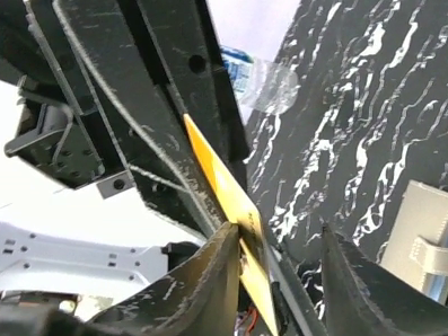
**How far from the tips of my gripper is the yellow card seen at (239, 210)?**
Something like 16 mm.

